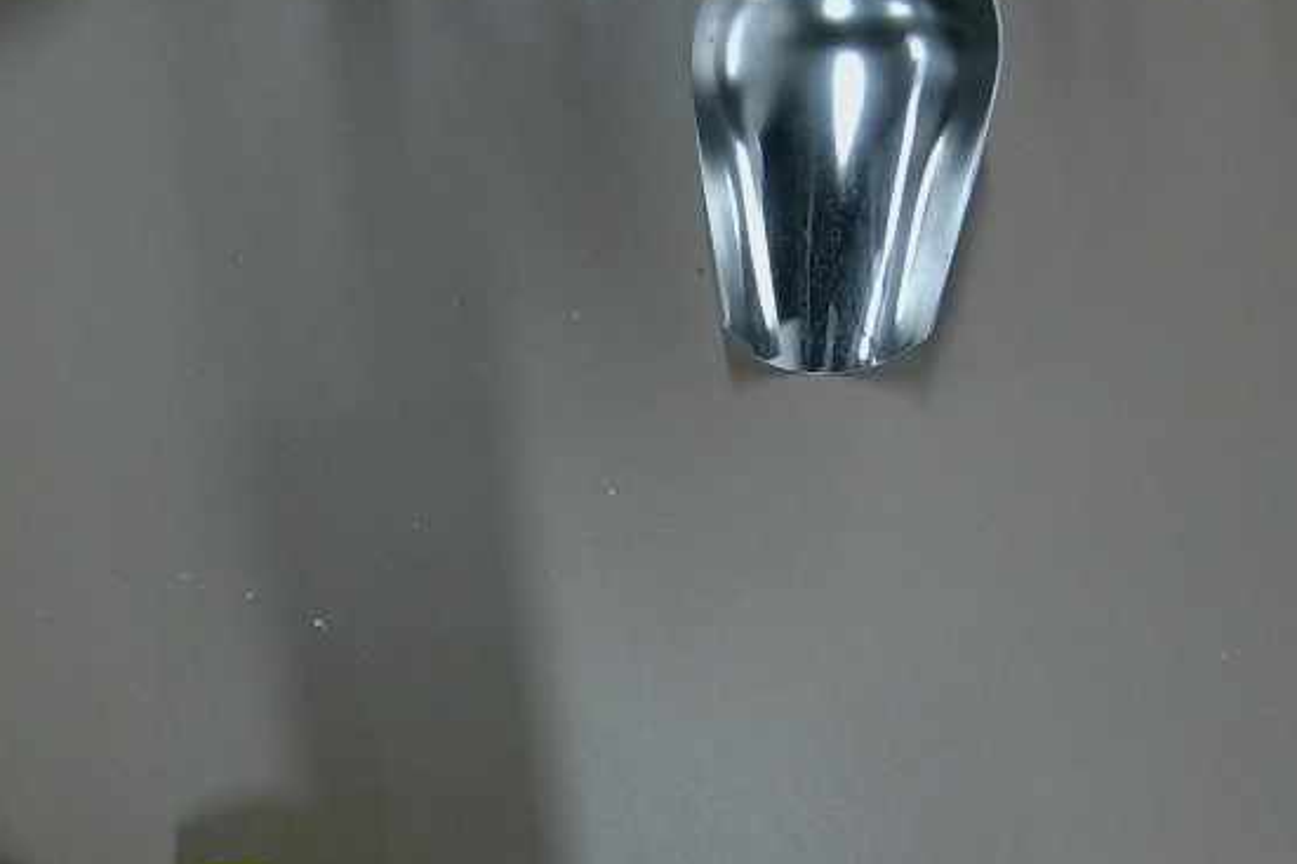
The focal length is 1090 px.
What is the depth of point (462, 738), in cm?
38.7
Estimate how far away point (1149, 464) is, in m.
0.37
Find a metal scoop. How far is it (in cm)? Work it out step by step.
Pixel: (848, 34)
Edges: (700, 131), (985, 131)
Apparent size = 985 - 700 = 285 px
Physical size ≈ 9.2 cm
Depth = focal length * physical size / apparent size = 1090 * 9.2 / 285 = 35.2 cm
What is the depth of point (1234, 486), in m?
0.37
